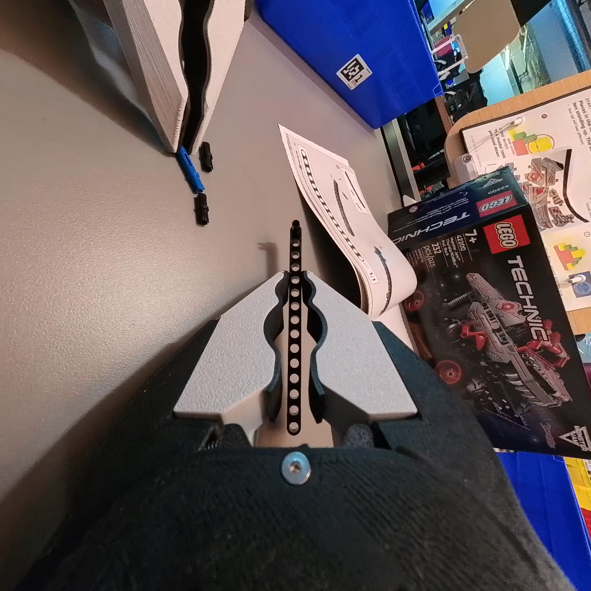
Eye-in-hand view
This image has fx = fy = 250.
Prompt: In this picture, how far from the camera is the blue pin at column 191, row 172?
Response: 12.8cm

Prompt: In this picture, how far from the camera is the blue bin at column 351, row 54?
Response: 28.1cm

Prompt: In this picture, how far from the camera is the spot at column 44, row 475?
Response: 7.2cm

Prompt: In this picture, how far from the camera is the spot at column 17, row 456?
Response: 6.9cm

